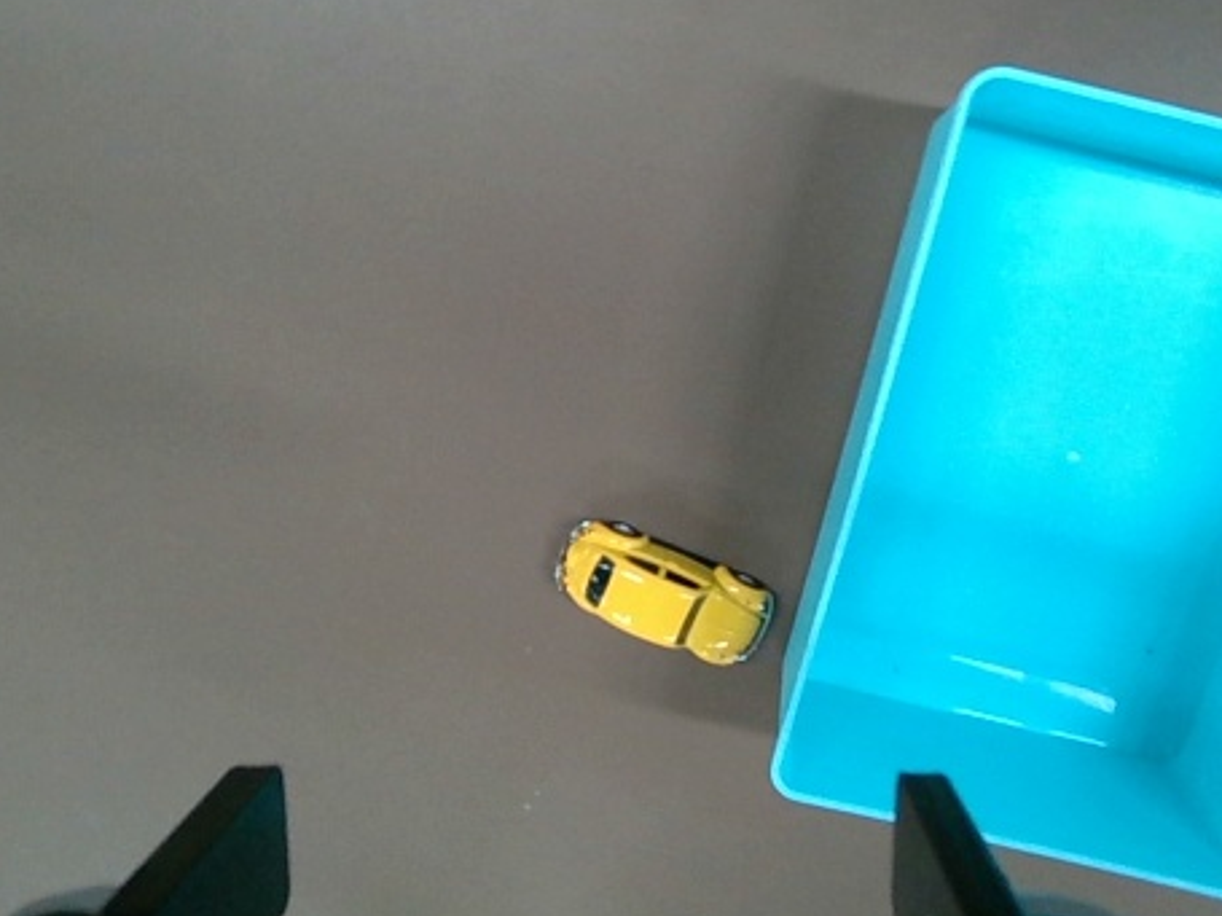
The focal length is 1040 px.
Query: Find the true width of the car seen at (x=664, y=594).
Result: 4.8 cm
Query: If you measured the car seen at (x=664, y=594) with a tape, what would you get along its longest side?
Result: 11.2 cm
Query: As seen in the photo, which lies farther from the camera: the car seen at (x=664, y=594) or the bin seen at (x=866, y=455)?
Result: the car
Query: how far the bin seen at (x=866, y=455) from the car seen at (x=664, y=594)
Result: 14.5 cm
